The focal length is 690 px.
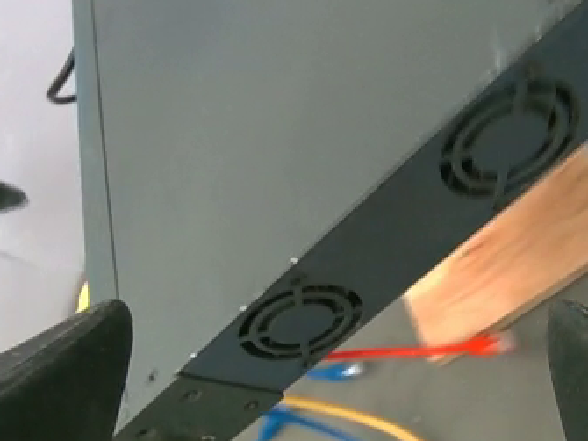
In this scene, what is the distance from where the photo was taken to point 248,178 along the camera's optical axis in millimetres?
209

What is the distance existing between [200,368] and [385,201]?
0.078 m

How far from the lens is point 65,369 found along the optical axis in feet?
0.387

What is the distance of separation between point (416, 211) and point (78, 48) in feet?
0.834

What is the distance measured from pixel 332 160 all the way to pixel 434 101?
0.111 feet

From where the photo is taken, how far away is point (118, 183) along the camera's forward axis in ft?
0.911

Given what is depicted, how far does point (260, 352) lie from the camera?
0.687 ft

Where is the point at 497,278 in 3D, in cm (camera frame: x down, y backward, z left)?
(4.1, -47.7, -14.4)

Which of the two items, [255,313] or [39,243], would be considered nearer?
[255,313]

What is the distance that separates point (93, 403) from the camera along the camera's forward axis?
0.131 metres

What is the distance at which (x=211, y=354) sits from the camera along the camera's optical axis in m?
0.202

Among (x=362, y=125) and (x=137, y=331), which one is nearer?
(x=362, y=125)

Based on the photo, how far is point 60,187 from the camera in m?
1.005

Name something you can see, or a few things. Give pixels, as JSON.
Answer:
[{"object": "red cable", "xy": [409, 352]}]

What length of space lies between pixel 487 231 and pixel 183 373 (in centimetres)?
34.0

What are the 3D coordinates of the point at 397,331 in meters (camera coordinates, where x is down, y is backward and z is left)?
(0.087, -0.537, -0.082)

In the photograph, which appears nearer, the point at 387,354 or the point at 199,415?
the point at 199,415

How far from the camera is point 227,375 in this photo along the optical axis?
0.701ft
